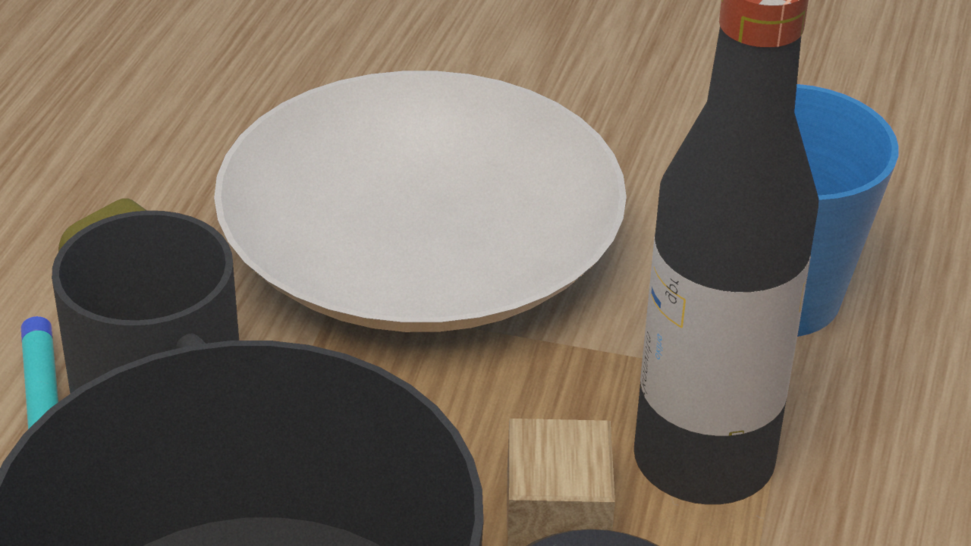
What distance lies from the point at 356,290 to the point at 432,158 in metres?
0.101

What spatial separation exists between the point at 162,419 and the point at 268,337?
5.50 inches

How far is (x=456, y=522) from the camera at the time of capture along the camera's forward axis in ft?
2.337

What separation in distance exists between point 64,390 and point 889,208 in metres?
0.405

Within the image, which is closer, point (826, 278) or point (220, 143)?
point (826, 278)

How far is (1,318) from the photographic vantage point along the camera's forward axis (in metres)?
0.881

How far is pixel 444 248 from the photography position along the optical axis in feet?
3.013

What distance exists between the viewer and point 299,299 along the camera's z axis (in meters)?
0.839

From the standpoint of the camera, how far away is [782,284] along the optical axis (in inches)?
28.78

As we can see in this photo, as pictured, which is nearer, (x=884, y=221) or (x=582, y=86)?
(x=884, y=221)

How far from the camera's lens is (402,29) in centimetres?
107.1

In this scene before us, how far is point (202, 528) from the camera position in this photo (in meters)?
0.780

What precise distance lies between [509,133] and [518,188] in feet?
0.101

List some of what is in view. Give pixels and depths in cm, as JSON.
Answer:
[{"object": "block", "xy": [558, 478], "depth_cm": 76.1}]

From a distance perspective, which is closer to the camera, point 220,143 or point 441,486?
point 441,486

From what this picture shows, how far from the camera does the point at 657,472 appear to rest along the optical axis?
0.803 meters

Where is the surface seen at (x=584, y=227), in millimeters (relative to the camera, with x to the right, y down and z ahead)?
(46, -21, 908)

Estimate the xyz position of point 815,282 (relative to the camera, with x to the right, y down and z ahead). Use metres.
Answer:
(0.145, 0.004, 0.856)
